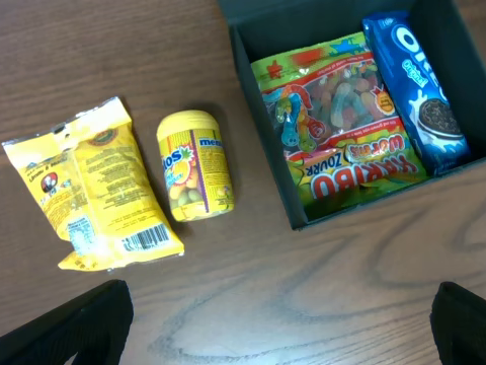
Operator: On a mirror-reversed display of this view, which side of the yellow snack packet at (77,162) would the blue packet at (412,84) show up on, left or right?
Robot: left
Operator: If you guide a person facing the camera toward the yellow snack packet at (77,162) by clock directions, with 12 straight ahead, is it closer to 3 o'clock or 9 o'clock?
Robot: 3 o'clock
